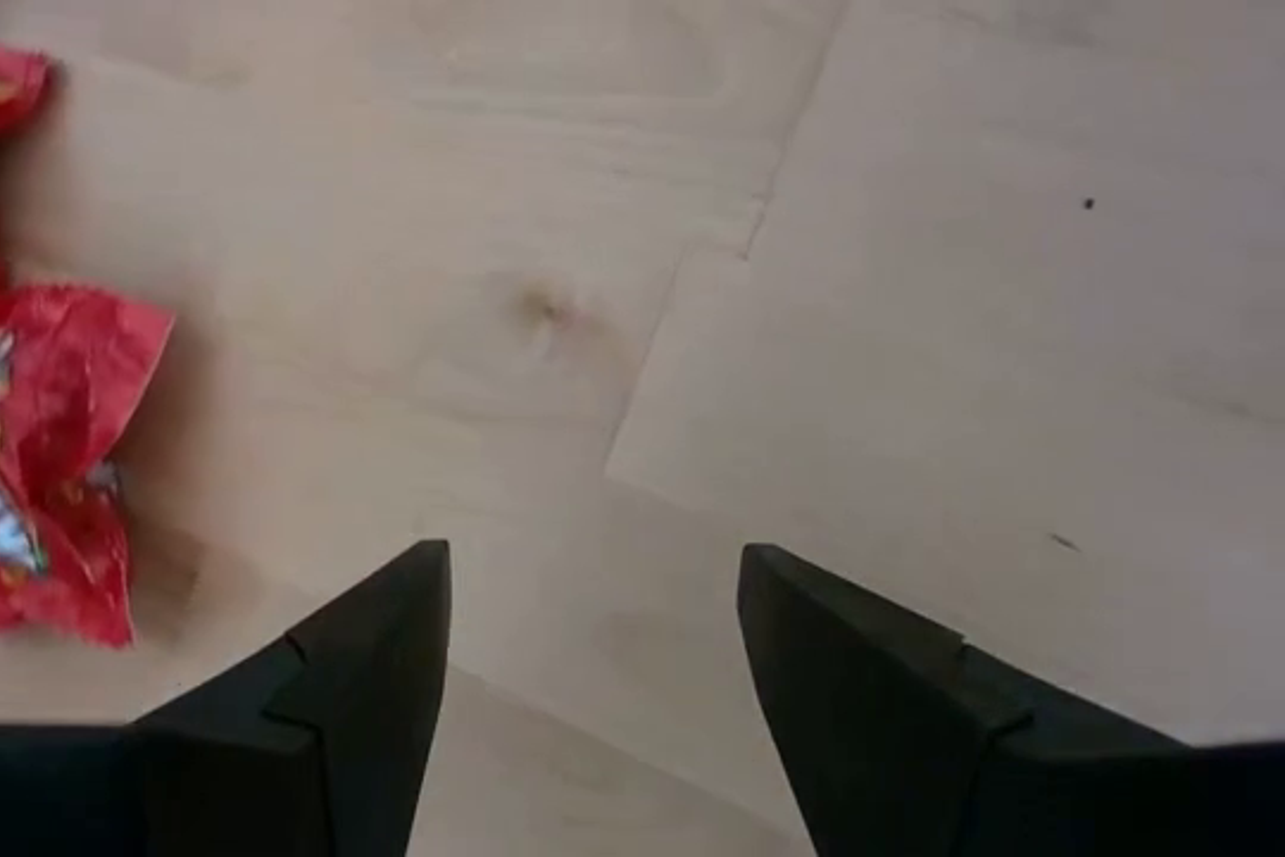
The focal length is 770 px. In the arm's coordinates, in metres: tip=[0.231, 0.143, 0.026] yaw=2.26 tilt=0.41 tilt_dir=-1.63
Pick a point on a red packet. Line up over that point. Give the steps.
Red packet: at (60, 343)
Going straight down, the gripper lands at: (645, 518)
Offset right in the image ~ -0.119 m
Offset up in the image ~ 0.032 m
Image right, in the arm's axes = (cos(yaw), sin(yaw)) = (cos(2.26), sin(2.26)) = (-0.636, 0.772)
Image up, in the arm's axes = (-sin(yaw), cos(yaw)) = (-0.772, -0.636)
Move = offset right * image right + offset up * image up = -0.119 * (-0.636, 0.772) + 0.032 * (-0.772, -0.636) = (0.051, -0.112) m
Goal = tip + move = (0.231, 0.143) + (0.051, -0.112) = (0.282, 0.031) m
Distance to move = sqrt(0.051**2 + (-0.112)**2) = 0.123 m
Lined up to begin with (within 0.02 m)? 0.123 >= 0.02, so no
